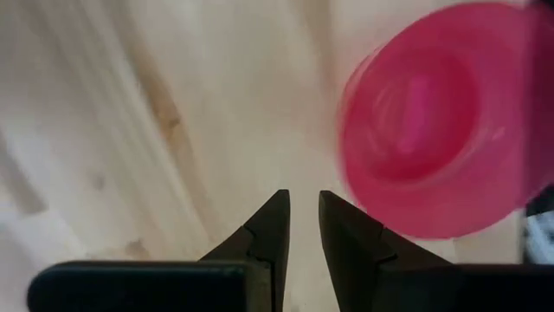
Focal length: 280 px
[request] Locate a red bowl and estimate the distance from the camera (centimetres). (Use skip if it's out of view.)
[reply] column 441, row 121, 18.2 cm
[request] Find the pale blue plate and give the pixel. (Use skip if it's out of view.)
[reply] skip
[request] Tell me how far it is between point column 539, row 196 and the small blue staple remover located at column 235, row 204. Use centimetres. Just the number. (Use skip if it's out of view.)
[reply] skip
